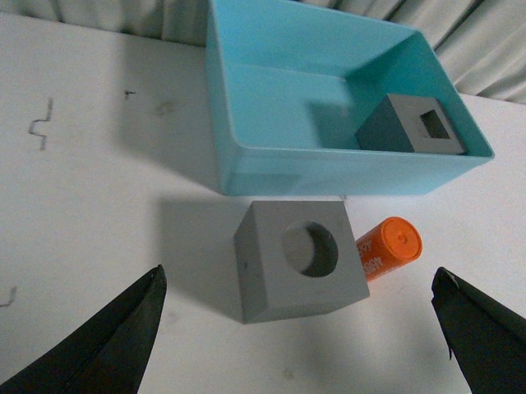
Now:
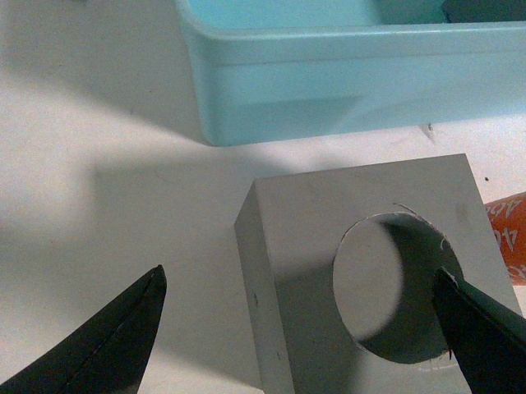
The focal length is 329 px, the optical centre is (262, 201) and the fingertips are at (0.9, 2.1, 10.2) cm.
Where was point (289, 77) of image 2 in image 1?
[270, 164]
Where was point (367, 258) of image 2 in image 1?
[299, 241]
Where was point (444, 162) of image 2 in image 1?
[333, 203]
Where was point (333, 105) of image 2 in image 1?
[289, 178]
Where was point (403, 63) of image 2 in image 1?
[323, 162]
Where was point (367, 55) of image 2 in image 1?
[308, 158]
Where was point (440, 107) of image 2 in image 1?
[345, 186]
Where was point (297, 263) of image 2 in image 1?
[269, 234]
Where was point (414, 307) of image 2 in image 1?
[318, 262]
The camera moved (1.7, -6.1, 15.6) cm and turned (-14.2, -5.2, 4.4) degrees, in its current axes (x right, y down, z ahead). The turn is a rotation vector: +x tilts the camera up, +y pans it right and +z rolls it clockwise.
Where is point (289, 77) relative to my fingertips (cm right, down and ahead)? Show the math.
Match in image 1: (270, 164)
Lens distortion: small
With the camera's turn undone = (270, 164) rotated by (14.2, 5.2, -4.4) degrees = (295, 75)
Parallax in x = 295 - 289 = 6 px, too small to triangulate
Depth by eye ~ 13.1 cm
Right of the camera = (x - centre x) * depth / focal length = (289 - 262) * 13.1 / 329 = 1.1 cm
Down from the camera = (y - centre y) * depth / focal length = (77 - 201) * 13.1 / 329 = -4.9 cm
From the fingertips = (right, down, depth) - fingertips = (1.1, -4.9, 13.1) - (0.9, 2.1, 10.2) = (0.2, -7.0, 2.9) cm
If I closed now, would that point be between the fingertips? no
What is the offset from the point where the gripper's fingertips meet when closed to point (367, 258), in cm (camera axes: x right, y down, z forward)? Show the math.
Match in image 1: (299, 241)
Lens distortion: small
With the camera's turn undone = (299, 241) rotated by (14.2, 5.2, -4.4) degrees = (330, 155)
Parallax in y = 155 - 258 = -103 px
Pixels from centre = 155 - 201 = -46 px
Depth = (focal length * move down - pixels from centre * move ahead) / parallax = (329 * (-6.1) - (-46) * 15.6) / (-103) = (-2006.9 - (-717.6)) / (-103) = -1289.3 / (-103) = 12.5 cm
Right of the camera = (x - centre x) * depth / focal length = (367 - 262) * 12.5 / 329 = 4.0 cm
Down from the camera = (y - centre y) * depth / focal length = (258 - 201) * 12.5 / 329 = 2.2 cm
From the fingertips = (right, down, depth) - fingertips = (4.0, 2.2, 12.5) - (0.9, 2.1, 10.2) = (3.1, 0.1, 2.3) cm
If I closed now, would that point be between the fingertips? no
